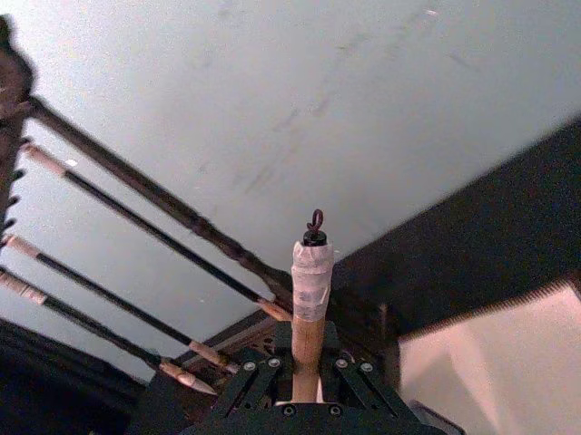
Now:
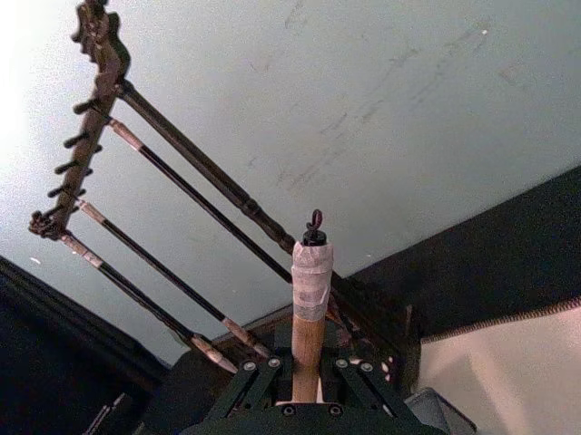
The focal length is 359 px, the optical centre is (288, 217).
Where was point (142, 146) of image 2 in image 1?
[66, 170]
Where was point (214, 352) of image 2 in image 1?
[186, 375]
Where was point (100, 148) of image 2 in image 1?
[19, 174]
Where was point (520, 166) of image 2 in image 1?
[479, 148]
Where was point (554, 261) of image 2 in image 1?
[522, 246]
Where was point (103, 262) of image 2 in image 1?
[47, 296]
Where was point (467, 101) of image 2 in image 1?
[422, 87]
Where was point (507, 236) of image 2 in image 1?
[473, 222]
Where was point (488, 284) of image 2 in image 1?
[460, 274]
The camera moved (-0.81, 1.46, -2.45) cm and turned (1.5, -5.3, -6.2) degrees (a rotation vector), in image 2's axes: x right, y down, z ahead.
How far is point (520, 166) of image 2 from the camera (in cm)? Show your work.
Match in image 1: (479, 148)
Lens distortion: small
With the camera's turn undone = (479, 148) rotated by (-1.5, 5.3, 6.2) degrees = (529, 178)
Disparity in y = 178 - 166 = 12 px
Pixels from centre = 178 - 217 = -39 px
Depth = (focal length * move down - pixels from centre * move ahead) / disparity = (359 * 1.46 - (-39) * (-2.45)) / 12 = (524.14 - 95.55) / 12 = 428.59 / 12 = 35.7 cm
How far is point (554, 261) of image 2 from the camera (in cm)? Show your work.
Match in image 1: (522, 246)
Lens distortion: small
With the camera's turn undone = (522, 246) rotated by (-1.5, 5.3, 6.2) degrees = (568, 287)
Disparity in y = 287 - 261 = 26 px
Pixels from centre = 287 - 217 = 70 px
Depth = (focal length * move down - pixels from centre * move ahead) / disparity = (359 * 1.46 - 70 * (-2.45)) / 26 = (524.14 - (-171.5)) / 26 = 695.64 / 26 = 26.8 cm
